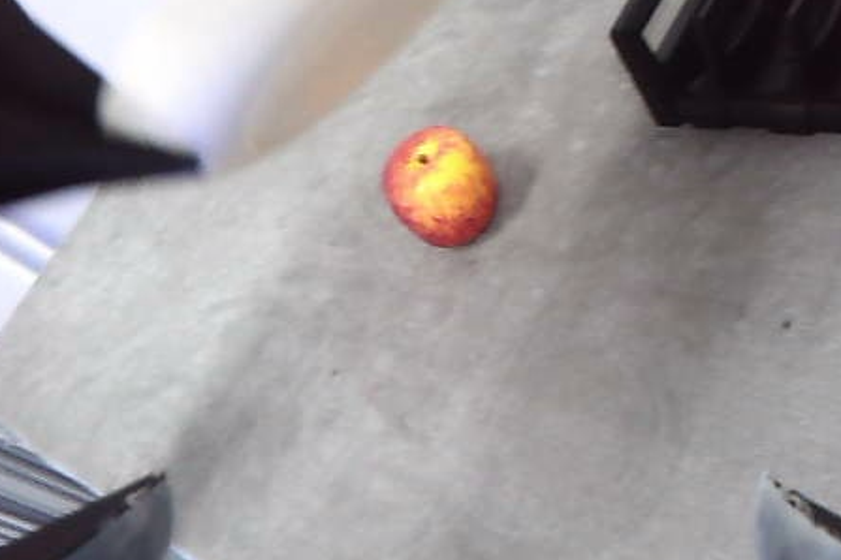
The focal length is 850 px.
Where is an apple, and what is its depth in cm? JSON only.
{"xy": [441, 185], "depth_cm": 52.7}
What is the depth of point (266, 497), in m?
0.55
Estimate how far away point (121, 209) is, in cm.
86.2
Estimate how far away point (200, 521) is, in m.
0.57
